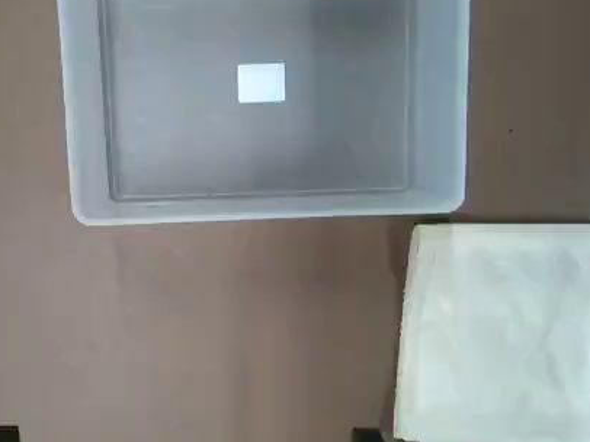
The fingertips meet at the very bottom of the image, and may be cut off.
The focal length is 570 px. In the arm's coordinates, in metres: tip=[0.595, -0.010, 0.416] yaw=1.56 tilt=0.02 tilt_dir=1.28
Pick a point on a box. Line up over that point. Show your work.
Box: at (83, 87)
Spot straight below the gripper: (211, 249)
Gap right in the image ≈ -0.110 m
Gap up in the image ≈ 0.150 m
Image right, in the arm's axes = (cos(yaw), sin(yaw)) = (cos(1.56), sin(1.56)) = (0.011, 1.000)
Image up, in the arm's axes = (-sin(yaw), cos(yaw)) = (-1.000, 0.011)
Move = gap right · image right + gap up · image up = -0.110 · (0.011, 1.000) + 0.150 · (-1.000, 0.011) = (-0.151, -0.108) m
Goal = tip + move = (0.595, -0.010) + (-0.151, -0.108) = (0.444, -0.118) m
Length of the move = √((-0.151)² + (-0.108)²) = 0.186 m
Lined up before the move (within 0.02 m)? 0.186 ≥ 0.02, so no
